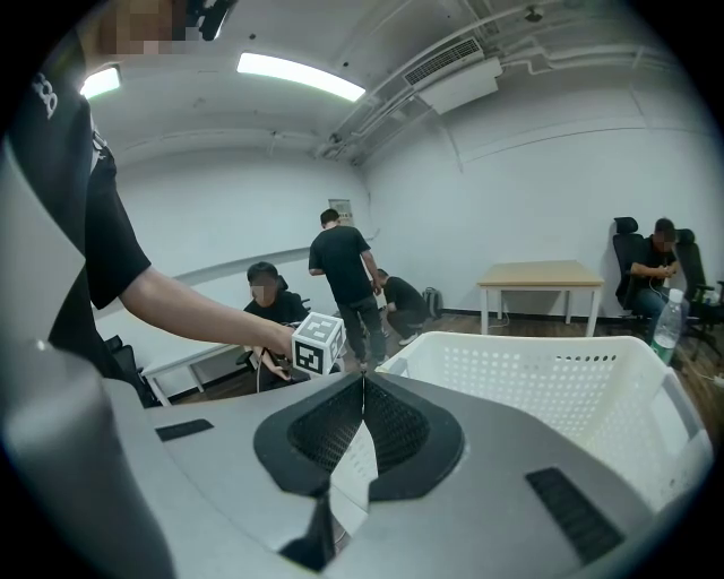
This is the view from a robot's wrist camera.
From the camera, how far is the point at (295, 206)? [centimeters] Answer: 232.1 cm
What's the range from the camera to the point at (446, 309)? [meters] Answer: 2.602 m
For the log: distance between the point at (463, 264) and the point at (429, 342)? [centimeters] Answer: 239.6 cm
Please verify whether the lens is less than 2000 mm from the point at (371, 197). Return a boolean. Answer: False
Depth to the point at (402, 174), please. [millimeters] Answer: 2479 mm
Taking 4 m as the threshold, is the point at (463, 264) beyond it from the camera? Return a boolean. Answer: False
